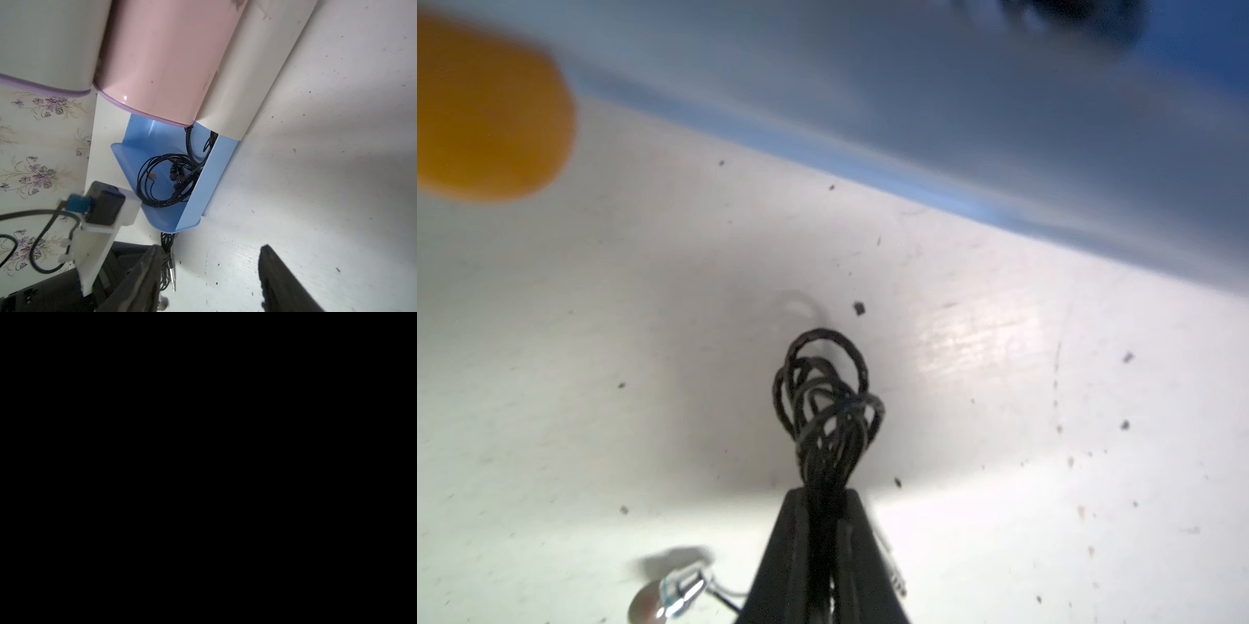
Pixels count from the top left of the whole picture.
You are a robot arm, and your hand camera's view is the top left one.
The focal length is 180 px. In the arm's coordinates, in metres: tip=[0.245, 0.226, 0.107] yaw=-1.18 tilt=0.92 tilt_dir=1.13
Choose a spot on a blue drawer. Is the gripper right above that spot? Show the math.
Blue drawer: pixel (209, 183)
Spot straight below the gripper: (277, 224)
Offset right in the image ≈ -0.061 m
Offset up in the image ≈ 0.037 m
Image right, in the arm's axes = (cos(yaw), sin(yaw)) = (cos(-1.18), sin(-1.18)) = (0.381, -0.925)
Image up, in the arm's axes = (-sin(yaw), cos(yaw)) = (0.925, 0.381)
Move = offset right * image right + offset up * image up = -0.061 * (0.381, -0.925) + 0.037 * (0.925, 0.381) = (0.011, 0.071) m
Goal = tip + move = (0.245, 0.226) + (0.011, 0.071) = (0.256, 0.297) m
Length of the move = sqrt(0.011^2 + 0.071^2) = 0.072 m
Lined up (within 0.02 m)? 0.072 >= 0.02, so no
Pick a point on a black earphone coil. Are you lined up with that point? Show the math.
Black earphone coil: pixel (175, 173)
Spot straight below the gripper: (277, 224)
Offset right in the image ≈ -0.143 m
Offset up in the image ≈ 0.052 m
Image right, in the arm's axes = (cos(yaw), sin(yaw)) = (cos(-1.18), sin(-1.18)) = (0.381, -0.925)
Image up, in the arm's axes = (-sin(yaw), cos(yaw)) = (0.925, 0.381)
Move = offset right * image right + offset up * image up = -0.143 * (0.381, -0.925) + 0.052 * (0.925, 0.381) = (-0.006, 0.152) m
Goal = tip + move = (0.245, 0.226) + (-0.006, 0.152) = (0.239, 0.378) m
Length of the move = sqrt((-0.006)^2 + 0.152^2) = 0.152 m
Lined up (within 0.02 m)? 0.152 >= 0.02, so no
